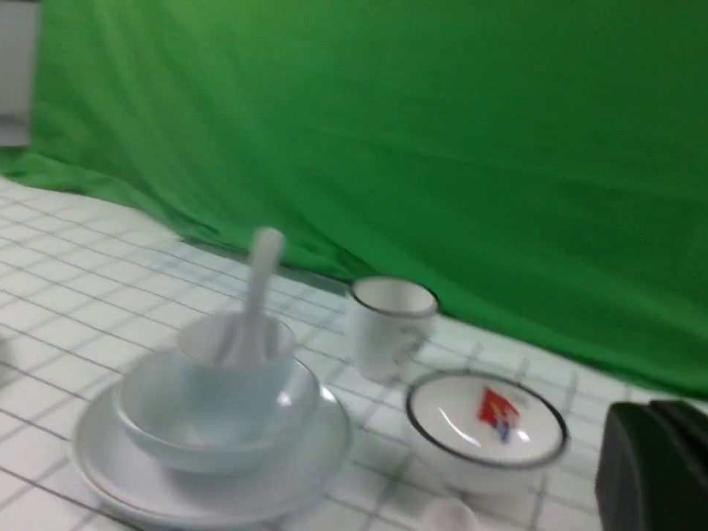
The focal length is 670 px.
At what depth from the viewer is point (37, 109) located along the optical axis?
91.2 cm

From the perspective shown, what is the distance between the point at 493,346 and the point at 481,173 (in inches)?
6.89

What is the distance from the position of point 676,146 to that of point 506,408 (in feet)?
0.94

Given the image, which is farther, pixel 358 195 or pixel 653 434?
pixel 358 195

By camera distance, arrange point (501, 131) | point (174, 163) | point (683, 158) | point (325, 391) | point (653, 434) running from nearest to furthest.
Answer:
point (653, 434) → point (325, 391) → point (683, 158) → point (501, 131) → point (174, 163)

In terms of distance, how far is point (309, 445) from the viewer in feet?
1.54

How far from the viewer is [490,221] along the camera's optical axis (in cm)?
67.2

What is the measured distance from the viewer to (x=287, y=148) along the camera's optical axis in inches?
29.88

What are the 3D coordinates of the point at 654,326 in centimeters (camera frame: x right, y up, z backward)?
(28.6, -5.8, -61.9)

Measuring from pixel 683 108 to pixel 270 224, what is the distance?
449mm

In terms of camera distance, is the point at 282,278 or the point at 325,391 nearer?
the point at 325,391

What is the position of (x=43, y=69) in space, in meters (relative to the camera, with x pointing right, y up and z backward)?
(-0.396, 0.251, -0.901)

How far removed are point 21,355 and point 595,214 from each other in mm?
506

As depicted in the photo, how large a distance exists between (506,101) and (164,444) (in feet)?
1.45

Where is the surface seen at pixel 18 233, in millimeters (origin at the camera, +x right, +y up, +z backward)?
(-351, 33, -738)

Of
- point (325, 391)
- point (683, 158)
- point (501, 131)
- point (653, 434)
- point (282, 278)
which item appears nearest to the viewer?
point (653, 434)

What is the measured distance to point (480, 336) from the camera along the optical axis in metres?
0.68

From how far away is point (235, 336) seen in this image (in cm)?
46.0

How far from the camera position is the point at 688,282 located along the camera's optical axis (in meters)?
0.60

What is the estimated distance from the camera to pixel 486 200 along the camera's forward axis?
0.67 meters

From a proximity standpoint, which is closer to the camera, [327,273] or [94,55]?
[327,273]

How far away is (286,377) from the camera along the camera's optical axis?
1.458ft

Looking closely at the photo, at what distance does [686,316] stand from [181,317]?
0.47 m
